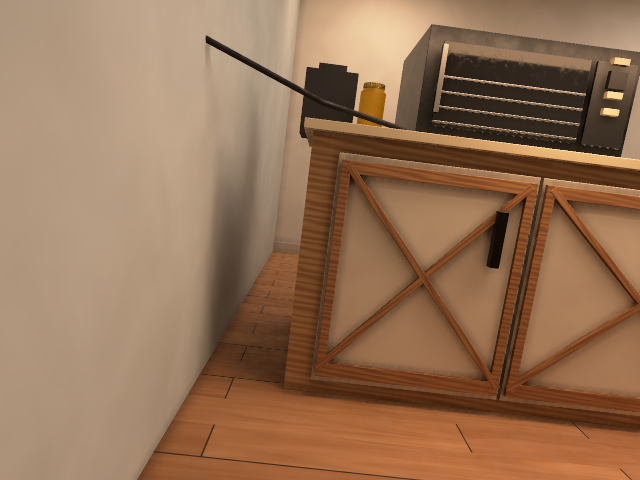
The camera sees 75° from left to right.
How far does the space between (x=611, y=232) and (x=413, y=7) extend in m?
3.018

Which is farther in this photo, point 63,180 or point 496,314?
point 496,314

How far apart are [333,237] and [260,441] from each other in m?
0.627

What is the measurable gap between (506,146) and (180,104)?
0.953 m

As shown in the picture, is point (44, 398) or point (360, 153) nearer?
point (44, 398)

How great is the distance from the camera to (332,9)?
360.8cm

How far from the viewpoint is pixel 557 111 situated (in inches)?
56.75

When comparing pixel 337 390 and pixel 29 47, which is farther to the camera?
pixel 337 390

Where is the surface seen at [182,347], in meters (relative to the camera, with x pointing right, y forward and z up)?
(-0.399, 1.210, -0.312)

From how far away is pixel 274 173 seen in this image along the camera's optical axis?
319.3 cm

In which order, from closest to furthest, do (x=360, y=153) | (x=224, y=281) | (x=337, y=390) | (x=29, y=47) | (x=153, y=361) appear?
(x=29, y=47), (x=153, y=361), (x=360, y=153), (x=337, y=390), (x=224, y=281)

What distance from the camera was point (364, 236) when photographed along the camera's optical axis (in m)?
1.340

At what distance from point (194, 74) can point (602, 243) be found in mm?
1331

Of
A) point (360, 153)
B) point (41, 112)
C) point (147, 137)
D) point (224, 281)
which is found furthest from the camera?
point (224, 281)

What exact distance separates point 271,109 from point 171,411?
6.207 ft

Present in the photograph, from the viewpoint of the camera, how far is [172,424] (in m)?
1.179

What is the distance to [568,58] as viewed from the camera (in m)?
1.415

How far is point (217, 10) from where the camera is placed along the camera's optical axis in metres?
1.153

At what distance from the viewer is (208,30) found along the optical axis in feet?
3.586

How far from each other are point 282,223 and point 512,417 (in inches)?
108.54

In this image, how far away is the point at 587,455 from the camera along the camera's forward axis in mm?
1278

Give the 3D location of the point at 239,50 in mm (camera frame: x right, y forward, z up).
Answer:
(-287, 1485, 675)

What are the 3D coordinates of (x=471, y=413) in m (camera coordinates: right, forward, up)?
(0.523, 1.439, -0.599)
